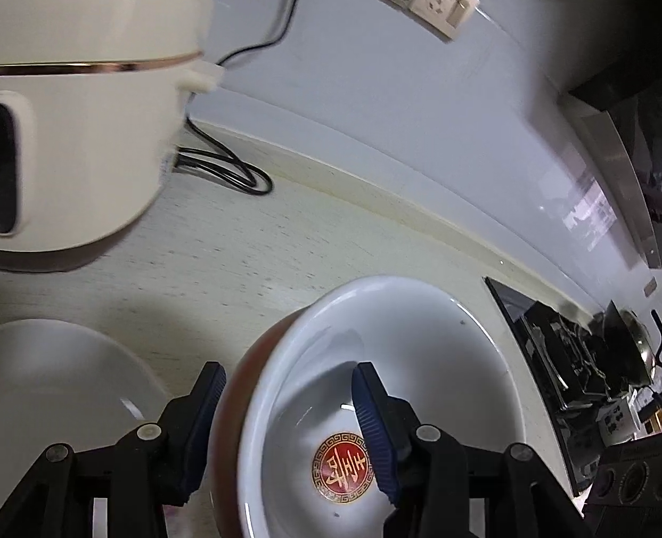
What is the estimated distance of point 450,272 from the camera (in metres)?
0.520

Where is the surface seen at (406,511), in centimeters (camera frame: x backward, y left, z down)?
(-6.2, -2.0, 5.8)

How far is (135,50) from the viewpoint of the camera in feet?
0.382

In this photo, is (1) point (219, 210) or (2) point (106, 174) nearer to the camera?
(2) point (106, 174)

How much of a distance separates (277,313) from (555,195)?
64.0cm

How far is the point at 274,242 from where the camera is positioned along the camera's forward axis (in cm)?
33.6

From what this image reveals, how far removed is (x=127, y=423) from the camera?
0.446 feet

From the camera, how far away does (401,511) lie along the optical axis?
2.49 inches

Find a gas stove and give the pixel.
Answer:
(576,364)

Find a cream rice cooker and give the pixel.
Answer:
(54, 113)

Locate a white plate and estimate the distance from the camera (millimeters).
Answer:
(38,412), 113 millimeters

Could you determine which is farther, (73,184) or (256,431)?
(73,184)

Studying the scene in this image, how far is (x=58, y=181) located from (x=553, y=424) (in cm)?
61.9

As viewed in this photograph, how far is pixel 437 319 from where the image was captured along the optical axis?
0.112 m

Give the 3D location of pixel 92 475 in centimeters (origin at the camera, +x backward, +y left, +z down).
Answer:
(-5.1, 5.5, 5.0)

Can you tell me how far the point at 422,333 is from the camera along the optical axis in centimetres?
11.5

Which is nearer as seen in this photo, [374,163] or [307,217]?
[307,217]

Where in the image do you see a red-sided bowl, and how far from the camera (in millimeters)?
[436,361], 119 millimeters

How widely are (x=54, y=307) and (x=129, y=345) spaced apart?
2.48 inches

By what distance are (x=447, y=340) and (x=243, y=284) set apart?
19.7 cm

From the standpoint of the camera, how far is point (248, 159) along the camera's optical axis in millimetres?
424
